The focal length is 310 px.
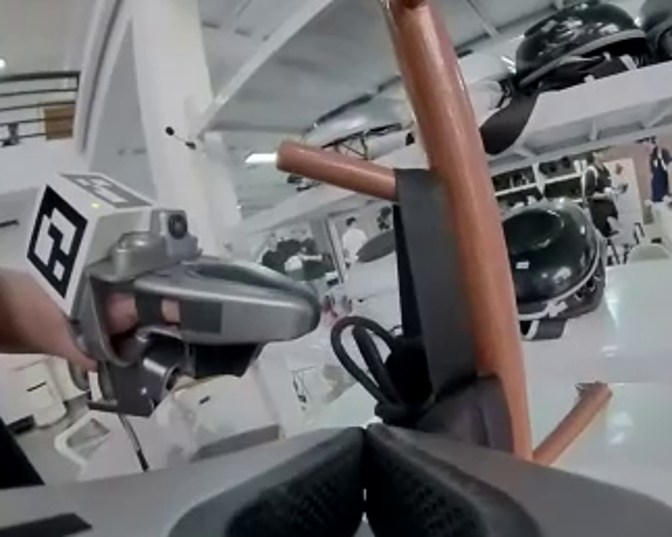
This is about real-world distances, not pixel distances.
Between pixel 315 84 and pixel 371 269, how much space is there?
2.503 feet

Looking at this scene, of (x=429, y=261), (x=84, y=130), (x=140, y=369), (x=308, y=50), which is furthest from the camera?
(x=84, y=130)

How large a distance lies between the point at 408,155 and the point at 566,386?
50.8cm

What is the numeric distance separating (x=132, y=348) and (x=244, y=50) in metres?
2.836

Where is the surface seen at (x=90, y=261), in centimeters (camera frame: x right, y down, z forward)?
(-15.7, -0.5, 17.6)

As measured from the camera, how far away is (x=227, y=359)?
228 mm

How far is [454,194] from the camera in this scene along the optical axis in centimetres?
15.7

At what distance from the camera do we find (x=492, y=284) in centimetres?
16.0

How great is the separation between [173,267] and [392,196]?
152mm

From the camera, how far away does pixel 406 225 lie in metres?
0.154

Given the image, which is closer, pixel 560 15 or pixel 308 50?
pixel 560 15

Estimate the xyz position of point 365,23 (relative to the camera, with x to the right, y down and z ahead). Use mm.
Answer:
(73, -699, 764)

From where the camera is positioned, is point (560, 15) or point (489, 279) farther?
point (560, 15)

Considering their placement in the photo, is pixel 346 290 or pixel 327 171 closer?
pixel 327 171

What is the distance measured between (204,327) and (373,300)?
0.703m

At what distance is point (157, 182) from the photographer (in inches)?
50.40

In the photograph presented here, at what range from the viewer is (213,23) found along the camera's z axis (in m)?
1.895

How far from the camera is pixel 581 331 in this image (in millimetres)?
539

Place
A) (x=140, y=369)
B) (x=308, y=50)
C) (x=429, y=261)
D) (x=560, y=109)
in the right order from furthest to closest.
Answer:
(x=308, y=50), (x=560, y=109), (x=140, y=369), (x=429, y=261)

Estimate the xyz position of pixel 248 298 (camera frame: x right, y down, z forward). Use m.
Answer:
(-0.050, 0.017, 0.178)

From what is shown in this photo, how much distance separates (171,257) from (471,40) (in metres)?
1.315

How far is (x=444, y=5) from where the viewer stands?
2.383ft

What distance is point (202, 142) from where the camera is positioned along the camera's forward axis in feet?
4.172
